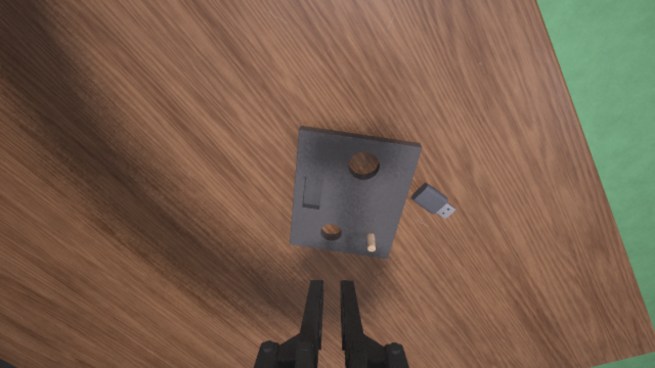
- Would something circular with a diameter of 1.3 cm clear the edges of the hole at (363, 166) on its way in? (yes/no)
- yes
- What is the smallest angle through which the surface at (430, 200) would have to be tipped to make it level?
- 0 deg
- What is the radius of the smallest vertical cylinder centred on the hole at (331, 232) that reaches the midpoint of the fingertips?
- 3.4 cm
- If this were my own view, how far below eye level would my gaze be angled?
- 59 deg
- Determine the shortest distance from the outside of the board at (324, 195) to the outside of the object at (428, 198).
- 0.5 cm
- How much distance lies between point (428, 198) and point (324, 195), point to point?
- 8.4 cm
